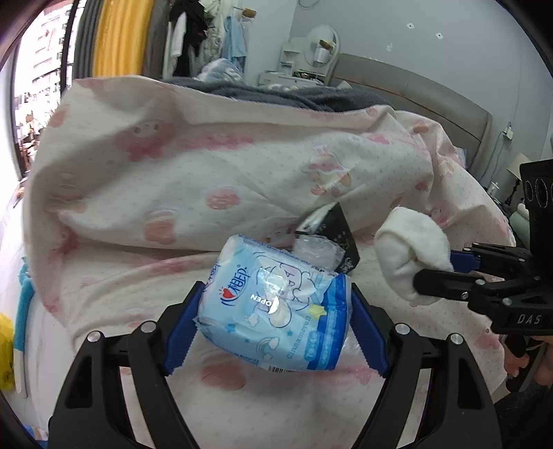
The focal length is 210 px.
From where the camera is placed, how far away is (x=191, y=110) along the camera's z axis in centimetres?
18.6

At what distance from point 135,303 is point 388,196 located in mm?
286

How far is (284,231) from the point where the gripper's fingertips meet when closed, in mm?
81

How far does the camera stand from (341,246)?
0.197m

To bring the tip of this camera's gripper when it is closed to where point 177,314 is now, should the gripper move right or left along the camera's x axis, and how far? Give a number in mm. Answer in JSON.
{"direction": "left", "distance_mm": 43}

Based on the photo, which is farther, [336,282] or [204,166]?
[204,166]

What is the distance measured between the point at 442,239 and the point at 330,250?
87 millimetres

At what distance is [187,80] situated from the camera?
0.227 meters

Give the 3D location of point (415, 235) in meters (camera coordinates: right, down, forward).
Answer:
(0.091, 0.004, 0.116)

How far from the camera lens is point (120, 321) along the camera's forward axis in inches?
4.94

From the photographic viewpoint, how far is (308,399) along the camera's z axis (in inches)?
4.25

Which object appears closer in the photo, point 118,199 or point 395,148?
point 118,199

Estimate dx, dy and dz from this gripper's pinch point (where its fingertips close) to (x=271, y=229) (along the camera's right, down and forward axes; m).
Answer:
(-0.003, -0.034, 0.067)

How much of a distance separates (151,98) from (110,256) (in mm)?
168

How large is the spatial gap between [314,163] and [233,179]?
80 mm

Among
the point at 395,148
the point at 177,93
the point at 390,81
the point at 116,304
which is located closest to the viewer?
the point at 116,304

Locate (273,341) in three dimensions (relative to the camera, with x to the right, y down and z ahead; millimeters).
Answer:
(-1, 48, 82)

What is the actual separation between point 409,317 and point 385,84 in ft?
6.273

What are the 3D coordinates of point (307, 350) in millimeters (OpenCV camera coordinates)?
(14, 52, 79)

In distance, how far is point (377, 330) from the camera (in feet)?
0.238

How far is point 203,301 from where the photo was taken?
9.4cm

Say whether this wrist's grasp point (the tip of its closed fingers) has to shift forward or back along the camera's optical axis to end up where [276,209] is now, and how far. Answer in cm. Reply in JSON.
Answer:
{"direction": "forward", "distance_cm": 6.2}

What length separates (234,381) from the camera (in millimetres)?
113

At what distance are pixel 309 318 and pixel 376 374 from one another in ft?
0.347

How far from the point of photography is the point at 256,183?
0.188 m

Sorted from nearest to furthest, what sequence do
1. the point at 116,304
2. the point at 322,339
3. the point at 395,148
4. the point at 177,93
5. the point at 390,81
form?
the point at 322,339 → the point at 116,304 → the point at 177,93 → the point at 395,148 → the point at 390,81

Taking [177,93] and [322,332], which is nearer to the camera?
[322,332]
